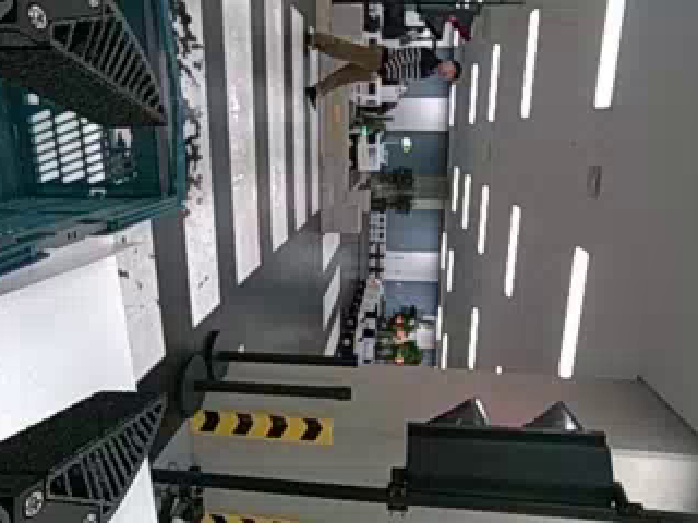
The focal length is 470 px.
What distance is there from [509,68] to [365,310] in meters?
5.830

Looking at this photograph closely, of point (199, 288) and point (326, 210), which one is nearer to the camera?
point (199, 288)

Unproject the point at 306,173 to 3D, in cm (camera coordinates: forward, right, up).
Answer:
(556.7, -50.3, 104.1)

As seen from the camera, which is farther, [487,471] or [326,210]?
[326,210]

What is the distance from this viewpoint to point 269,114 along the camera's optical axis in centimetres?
390.0

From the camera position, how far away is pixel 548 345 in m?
4.788

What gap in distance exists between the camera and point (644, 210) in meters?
3.058

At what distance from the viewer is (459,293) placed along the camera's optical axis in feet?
34.996

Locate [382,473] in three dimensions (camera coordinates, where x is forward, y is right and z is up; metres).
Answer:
(2.537, 0.180, -1.143)

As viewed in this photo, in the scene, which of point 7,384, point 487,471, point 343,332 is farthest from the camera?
point 343,332

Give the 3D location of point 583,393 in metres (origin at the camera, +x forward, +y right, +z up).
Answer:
(2.875, 1.420, -0.802)

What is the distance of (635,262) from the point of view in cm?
315.9

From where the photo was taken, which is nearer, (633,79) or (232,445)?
(232,445)

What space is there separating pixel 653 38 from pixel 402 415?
285.2 centimetres

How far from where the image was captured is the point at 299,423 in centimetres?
253.3

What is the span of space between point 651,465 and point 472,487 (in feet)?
4.020

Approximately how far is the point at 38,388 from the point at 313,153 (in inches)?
222.85

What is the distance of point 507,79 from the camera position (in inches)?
277.64

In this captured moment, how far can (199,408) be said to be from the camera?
2624 millimetres

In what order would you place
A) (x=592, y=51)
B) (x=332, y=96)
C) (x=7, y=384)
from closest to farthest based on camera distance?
(x=7, y=384) → (x=592, y=51) → (x=332, y=96)

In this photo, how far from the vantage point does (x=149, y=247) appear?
2108mm

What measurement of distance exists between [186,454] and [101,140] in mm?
2512

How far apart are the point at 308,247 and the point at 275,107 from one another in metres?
2.110
